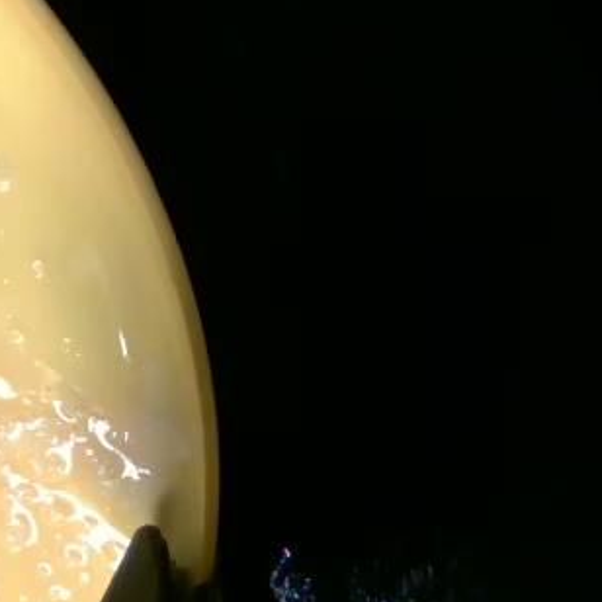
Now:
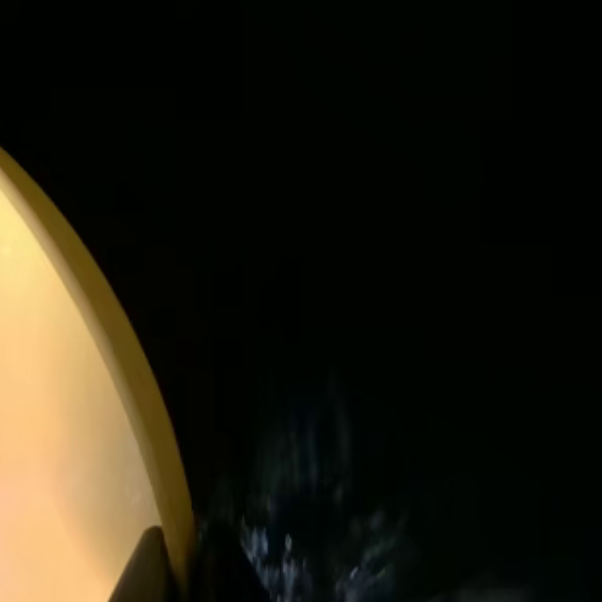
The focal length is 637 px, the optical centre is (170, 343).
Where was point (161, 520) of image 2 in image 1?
on the gripper
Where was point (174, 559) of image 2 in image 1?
on the gripper
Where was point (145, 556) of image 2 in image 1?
on the gripper
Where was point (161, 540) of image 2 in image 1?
on the gripper
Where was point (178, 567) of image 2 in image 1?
on the gripper
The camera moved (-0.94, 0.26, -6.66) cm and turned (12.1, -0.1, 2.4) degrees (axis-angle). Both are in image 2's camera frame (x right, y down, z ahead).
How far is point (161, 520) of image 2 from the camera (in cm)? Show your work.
In image 1: it moves with the camera, so can't triangulate
Depth: about 8.9 cm
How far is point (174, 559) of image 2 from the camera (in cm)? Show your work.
In image 1: it moves with the camera, so can't triangulate
Depth: about 8.6 cm
